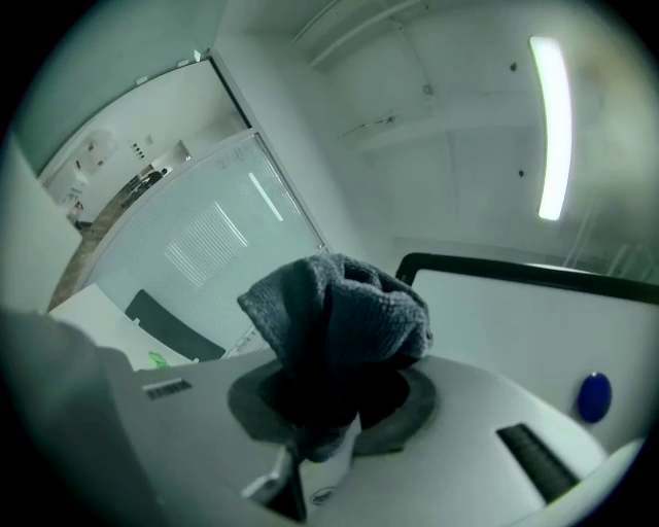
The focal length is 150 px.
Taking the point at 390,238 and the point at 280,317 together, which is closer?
the point at 280,317

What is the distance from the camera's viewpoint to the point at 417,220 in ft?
7.328

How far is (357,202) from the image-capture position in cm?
196.3

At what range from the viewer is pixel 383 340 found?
61 millimetres

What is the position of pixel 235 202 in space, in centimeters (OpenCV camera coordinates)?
(-77.8, -47.7, 105.3)

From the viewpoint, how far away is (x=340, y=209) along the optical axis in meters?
1.786

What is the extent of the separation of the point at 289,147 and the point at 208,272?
1297 millimetres

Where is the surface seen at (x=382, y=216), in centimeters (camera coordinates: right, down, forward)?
(76.9, -74.8, 238.9)

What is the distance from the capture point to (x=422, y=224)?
87.65 inches

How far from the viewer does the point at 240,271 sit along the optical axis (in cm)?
117.2

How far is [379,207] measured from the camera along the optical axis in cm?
229.8

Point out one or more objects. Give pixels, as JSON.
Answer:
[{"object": "cloth", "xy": [335, 319]}]

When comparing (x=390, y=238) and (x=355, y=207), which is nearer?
(x=355, y=207)

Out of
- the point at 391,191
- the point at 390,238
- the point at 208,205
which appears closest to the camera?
the point at 208,205

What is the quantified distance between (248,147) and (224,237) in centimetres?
75.8

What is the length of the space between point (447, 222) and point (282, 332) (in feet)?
8.424

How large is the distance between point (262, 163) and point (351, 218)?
1.206 m

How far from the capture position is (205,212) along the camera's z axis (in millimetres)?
919
